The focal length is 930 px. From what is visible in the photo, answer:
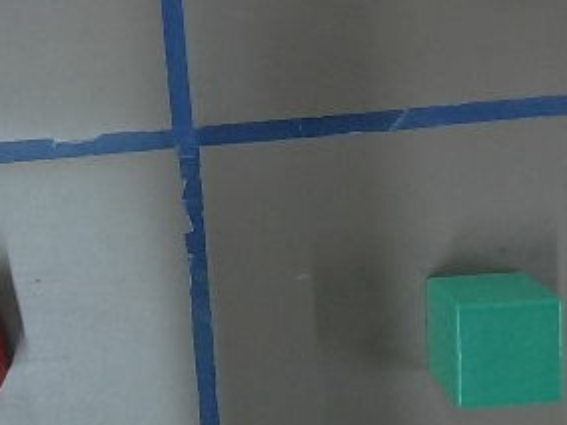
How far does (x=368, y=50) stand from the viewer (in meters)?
0.445

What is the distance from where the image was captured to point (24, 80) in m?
0.427

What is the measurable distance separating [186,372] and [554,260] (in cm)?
19.1

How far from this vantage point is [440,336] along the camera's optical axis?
0.450 meters

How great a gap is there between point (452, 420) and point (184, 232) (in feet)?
0.553

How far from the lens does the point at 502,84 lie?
45.6 cm

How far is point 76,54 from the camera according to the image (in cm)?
42.8

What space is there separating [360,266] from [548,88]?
124 millimetres

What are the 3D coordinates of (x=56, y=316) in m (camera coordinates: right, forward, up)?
(-0.112, 0.452, -0.052)

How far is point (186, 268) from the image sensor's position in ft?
1.491

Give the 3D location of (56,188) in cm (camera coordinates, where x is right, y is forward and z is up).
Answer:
(-10.9, 43.9, 1.1)

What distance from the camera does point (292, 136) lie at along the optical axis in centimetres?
44.8

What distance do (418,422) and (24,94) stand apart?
257 millimetres

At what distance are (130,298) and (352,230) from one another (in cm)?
11.4

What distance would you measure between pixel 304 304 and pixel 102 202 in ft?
0.368

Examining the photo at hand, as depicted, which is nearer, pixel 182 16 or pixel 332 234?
pixel 182 16

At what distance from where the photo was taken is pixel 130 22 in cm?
42.8

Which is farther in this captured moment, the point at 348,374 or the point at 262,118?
the point at 348,374

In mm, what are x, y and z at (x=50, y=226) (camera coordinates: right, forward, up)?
(-113, 442, -7)

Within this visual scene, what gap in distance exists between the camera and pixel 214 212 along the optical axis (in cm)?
45.1

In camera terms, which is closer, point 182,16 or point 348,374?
point 182,16
